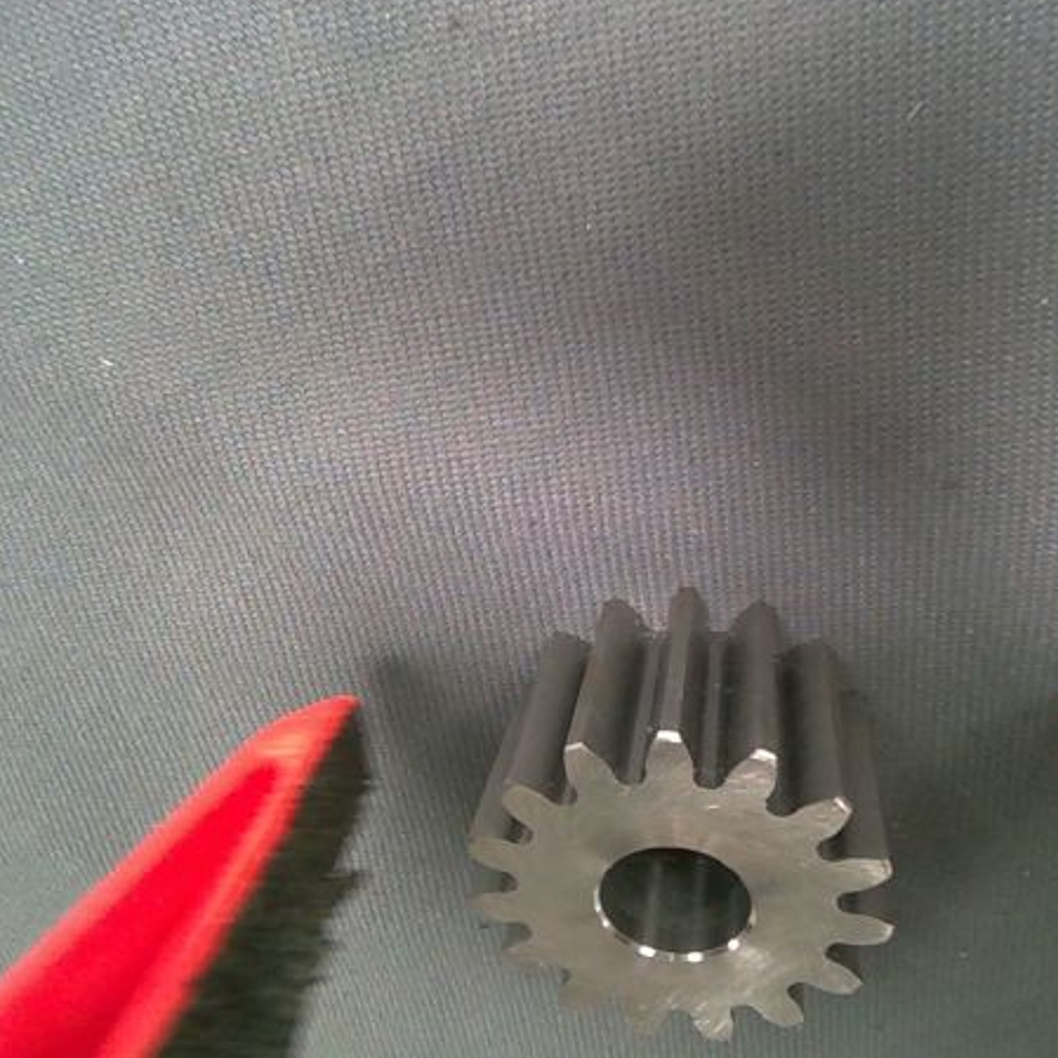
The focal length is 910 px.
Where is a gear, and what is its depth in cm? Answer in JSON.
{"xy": [677, 825], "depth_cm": 7.9}
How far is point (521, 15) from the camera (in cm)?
7.5
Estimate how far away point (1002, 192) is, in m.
0.076
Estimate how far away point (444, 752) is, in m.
0.111
